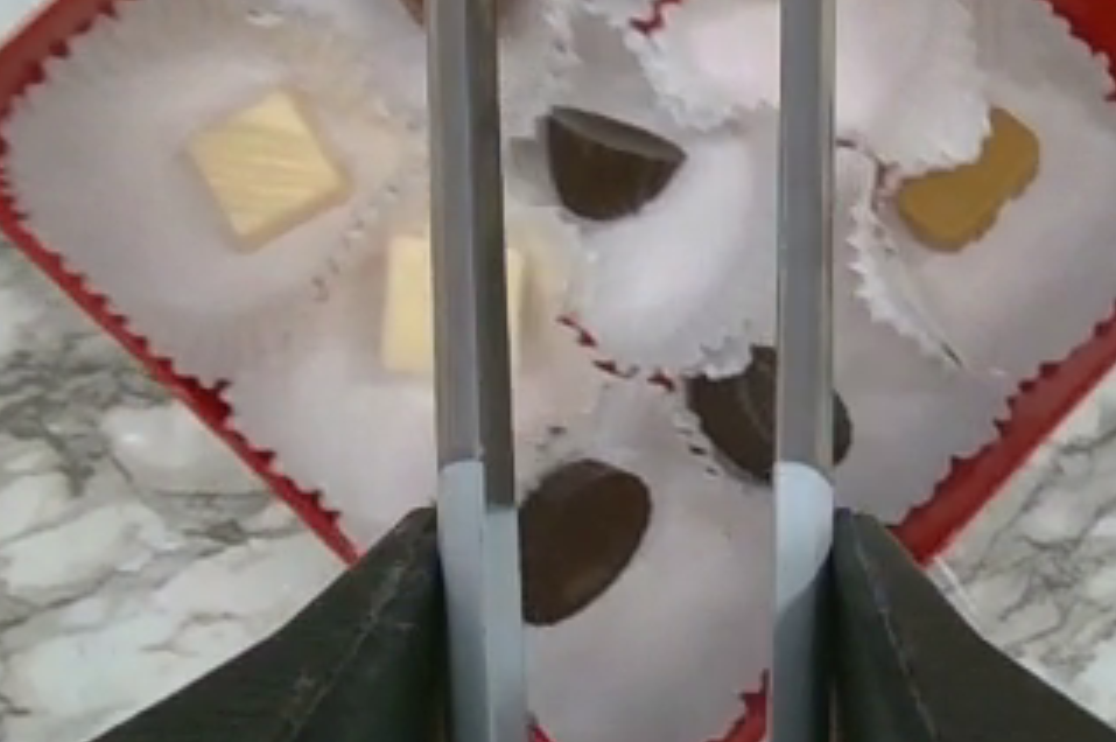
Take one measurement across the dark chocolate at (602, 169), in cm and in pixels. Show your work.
Physical size ≈ 2.6 cm
Edge pixels: (545, 150), (664, 190)
Size in pixels = √((664 − 545)² + (190 − 150)²) = 126 px
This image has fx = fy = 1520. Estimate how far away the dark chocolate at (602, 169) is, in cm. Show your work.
Depth = focal length × physical size ÷ size in pixels = 1520 × 2.6 ÷ 126 = 31.4 cm
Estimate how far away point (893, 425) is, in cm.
32.4
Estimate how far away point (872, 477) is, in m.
0.32
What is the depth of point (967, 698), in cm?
9.6
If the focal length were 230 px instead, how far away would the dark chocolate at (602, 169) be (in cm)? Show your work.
Depth = focal length × physical size ÷ size in pixels = 230 × 2.6 ÷ 126 = 4.7 cm
